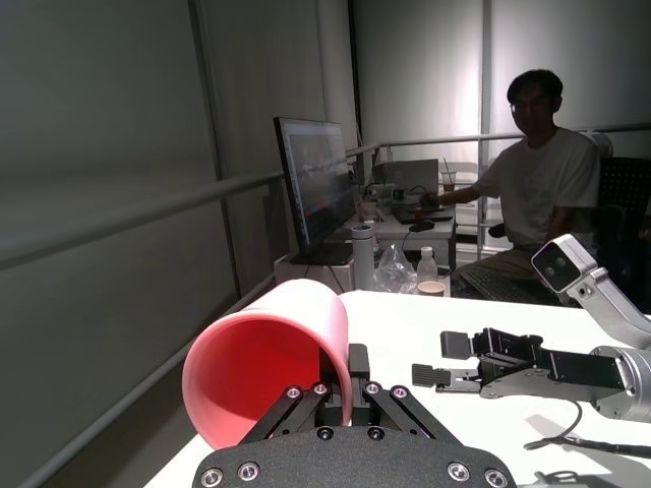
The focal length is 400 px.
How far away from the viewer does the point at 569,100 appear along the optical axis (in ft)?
9.10

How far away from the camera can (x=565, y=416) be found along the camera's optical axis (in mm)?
460

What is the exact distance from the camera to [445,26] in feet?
9.69

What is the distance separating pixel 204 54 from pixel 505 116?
7.979ft

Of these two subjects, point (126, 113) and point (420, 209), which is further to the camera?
point (420, 209)

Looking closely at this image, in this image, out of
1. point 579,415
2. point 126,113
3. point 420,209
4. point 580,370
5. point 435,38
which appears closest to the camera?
point 580,370

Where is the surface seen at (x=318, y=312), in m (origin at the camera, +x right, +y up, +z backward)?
(-0.001, -0.028, -0.162)

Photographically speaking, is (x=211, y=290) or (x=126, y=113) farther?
(x=211, y=290)

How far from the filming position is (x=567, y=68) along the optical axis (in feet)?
8.92

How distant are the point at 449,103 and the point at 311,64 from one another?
1309mm

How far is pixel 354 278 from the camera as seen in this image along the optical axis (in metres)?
1.30

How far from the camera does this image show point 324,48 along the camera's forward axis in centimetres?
257.6

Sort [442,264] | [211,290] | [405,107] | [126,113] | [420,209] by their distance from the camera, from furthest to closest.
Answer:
1. [405,107]
2. [420,209]
3. [442,264]
4. [211,290]
5. [126,113]

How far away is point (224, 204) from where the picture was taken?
4.765 feet

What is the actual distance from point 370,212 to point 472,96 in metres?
1.81

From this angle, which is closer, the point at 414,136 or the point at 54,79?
the point at 54,79

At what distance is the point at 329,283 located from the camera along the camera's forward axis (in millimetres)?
1309

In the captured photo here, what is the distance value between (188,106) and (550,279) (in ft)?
3.88

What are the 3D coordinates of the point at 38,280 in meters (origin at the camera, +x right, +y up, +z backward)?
(-0.571, -0.074, -0.793)

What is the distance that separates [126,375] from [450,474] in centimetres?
109.8

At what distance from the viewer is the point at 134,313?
3.405ft

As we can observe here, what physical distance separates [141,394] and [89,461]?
297 millimetres

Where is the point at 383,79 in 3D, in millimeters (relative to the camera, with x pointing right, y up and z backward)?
(504, 1335, -3240)
